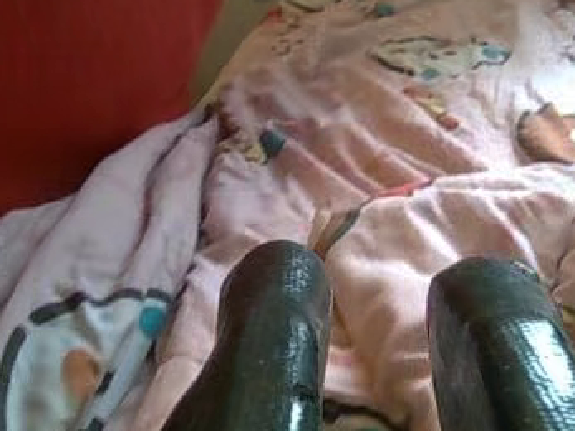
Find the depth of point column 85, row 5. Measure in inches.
20.2 in
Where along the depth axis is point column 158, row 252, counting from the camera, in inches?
20.4 in
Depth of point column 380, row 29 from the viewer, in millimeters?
1050 mm
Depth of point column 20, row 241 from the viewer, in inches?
19.3 in
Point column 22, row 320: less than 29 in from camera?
Yes
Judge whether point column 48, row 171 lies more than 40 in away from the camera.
No
